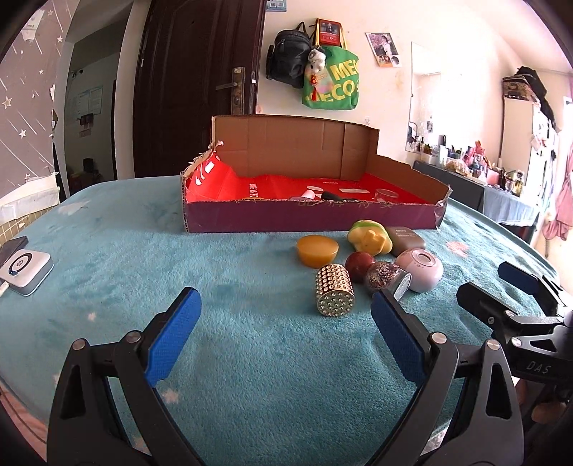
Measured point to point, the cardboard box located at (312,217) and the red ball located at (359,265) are 8.7 centimetres apart.
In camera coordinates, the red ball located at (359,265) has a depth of 16.7 centimetres.
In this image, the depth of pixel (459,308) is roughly 13.6 centimetres.
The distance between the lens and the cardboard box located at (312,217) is 23.7 centimetres.
